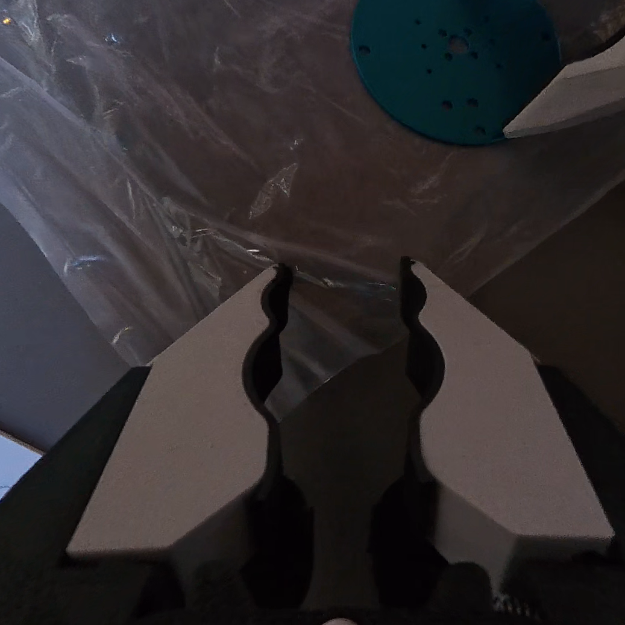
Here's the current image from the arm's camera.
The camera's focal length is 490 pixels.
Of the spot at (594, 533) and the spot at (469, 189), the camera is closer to the spot at (594, 533).
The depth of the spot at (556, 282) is 162 millimeters.
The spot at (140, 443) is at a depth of 80 millimeters.
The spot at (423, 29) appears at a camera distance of 177 millimeters.
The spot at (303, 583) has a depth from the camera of 140 millimeters.
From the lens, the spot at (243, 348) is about 99 millimeters away.
